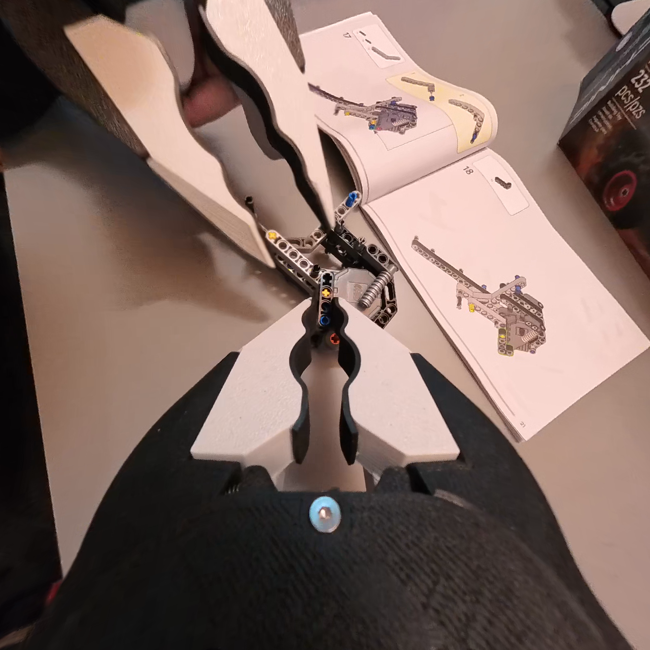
Prompt: Estimate depth: the spot at (107,104).
Options: 4.8 centimetres | 2.4 centimetres | 9.8 centimetres
Response: 9.8 centimetres

Prompt: Could you check which is nearer to the camera, the spot at (442,498) or the spot at (299,282)?
Options: the spot at (442,498) | the spot at (299,282)
Response: the spot at (442,498)

Prompt: Which lies at the greater depth: the spot at (285,576) or the spot at (16,279)?
Options: the spot at (16,279) | the spot at (285,576)
Response: the spot at (16,279)

Prompt: Find out if the spot at (175,355) is farther than 7.6 centimetres from the camera
Options: Yes | No
Response: Yes

Prompt: What is the distance between the camera and the spot at (346,135)?
Options: 12.2 centimetres | 51.4 centimetres | 31.8 centimetres | 19.8 centimetres
Response: 19.8 centimetres

Prompt: How far does the spot at (442,498) sit from the spot at (346,135)?
Options: 22.3 centimetres | 37.7 centimetres
Response: 22.3 centimetres

